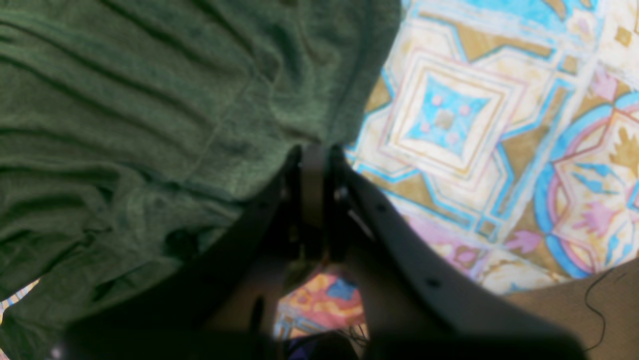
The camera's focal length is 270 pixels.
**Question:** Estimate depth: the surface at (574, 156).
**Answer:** Depth: 119 millimetres.

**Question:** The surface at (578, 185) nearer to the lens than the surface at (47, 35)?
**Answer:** yep

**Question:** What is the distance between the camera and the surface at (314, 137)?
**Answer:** Close to 138 millimetres.

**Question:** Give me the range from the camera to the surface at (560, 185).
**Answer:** Around 122 millimetres.

